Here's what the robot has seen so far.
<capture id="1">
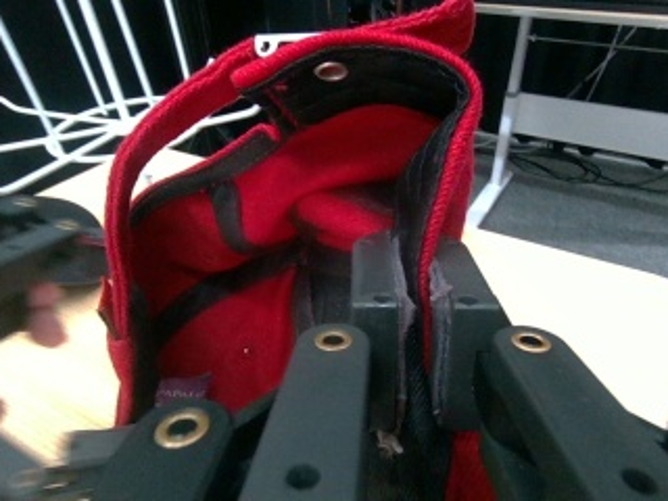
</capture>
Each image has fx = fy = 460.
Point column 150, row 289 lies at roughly 0.16 m from the camera.
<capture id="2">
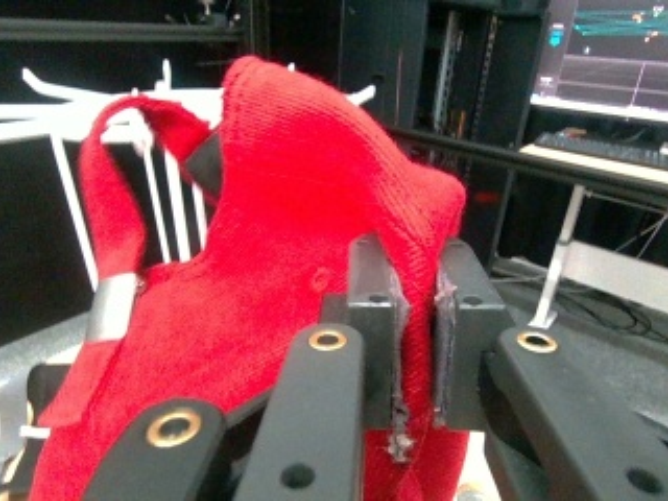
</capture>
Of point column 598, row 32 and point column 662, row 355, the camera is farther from point column 662, row 355.
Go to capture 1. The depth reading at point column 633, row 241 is 1.49 m.
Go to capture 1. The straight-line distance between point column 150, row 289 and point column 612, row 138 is 1.73 m.
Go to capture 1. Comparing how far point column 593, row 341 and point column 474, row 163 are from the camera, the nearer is point column 593, row 341.
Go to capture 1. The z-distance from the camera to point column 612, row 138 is 1.49 m.
